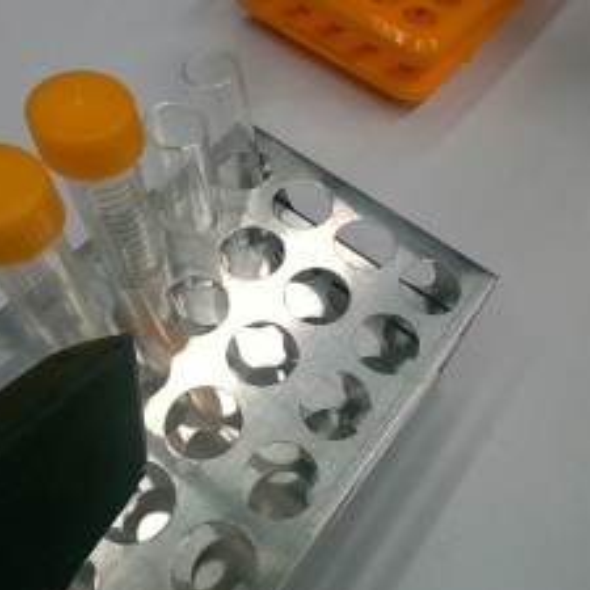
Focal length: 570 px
How much is the width of the orange cap at pixel (82, 111)? Tell me briefly. -> The physical width of the orange cap at pixel (82, 111) comes out to 2.0 cm.
